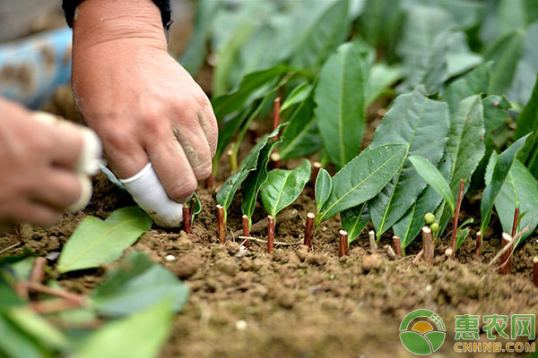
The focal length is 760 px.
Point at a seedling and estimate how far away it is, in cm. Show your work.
Position in the image: (456, 216)
Edges: (452, 257), (462, 179)
Size in the image = √((462 − 452)² + (257 − 179)²) = 79 px
Real size ≈ 4.6 cm
Depth = focal length × real size ÷ size in the image = 760 × 4.6 ÷ 79 = 44.3 cm
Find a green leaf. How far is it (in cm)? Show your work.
Position in the image: (417, 140)
Edges: (379, 235), (422, 87)
Size in the image = √((422 − 379)² + (235 − 87)²) = 154 px
Real size ≈ 9.8 cm
Depth = focal length × real size ÷ size in the image = 760 × 9.8 ÷ 154 = 48.4 cm
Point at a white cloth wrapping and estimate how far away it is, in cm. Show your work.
Position in the image: (153, 197)
Edges: (108, 171), (178, 225)
Size in the image = √((178 − 108)² + (225 − 171)²) = 88 px
Real size ≈ 5.2 cm
Depth = focal length × real size ÷ size in the image = 760 × 5.2 ÷ 88 = 44.9 cm
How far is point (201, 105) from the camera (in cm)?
46.2
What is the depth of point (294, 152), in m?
0.55
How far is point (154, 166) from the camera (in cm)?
44.0
